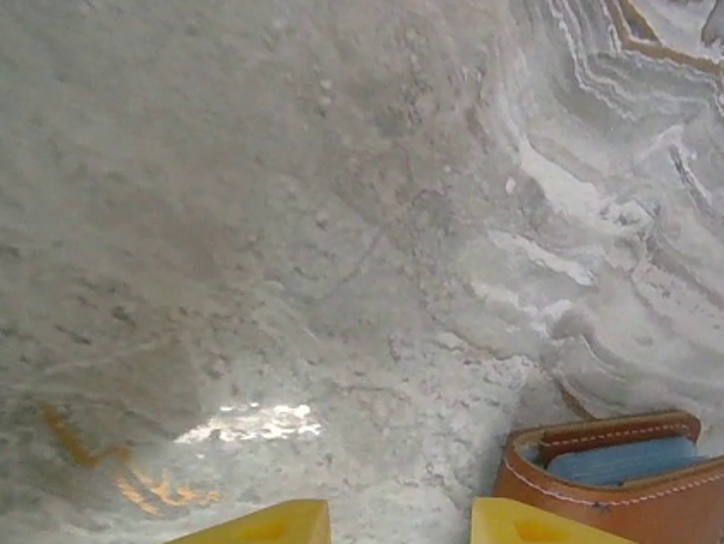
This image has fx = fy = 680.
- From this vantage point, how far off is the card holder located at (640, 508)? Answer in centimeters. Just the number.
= 13.3
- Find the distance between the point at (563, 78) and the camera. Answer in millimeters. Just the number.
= 120
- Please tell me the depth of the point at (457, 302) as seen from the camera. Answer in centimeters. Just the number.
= 12.4
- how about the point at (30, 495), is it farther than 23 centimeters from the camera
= no
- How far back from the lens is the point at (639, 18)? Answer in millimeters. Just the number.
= 125
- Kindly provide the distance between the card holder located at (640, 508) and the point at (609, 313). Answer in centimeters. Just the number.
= 4.1
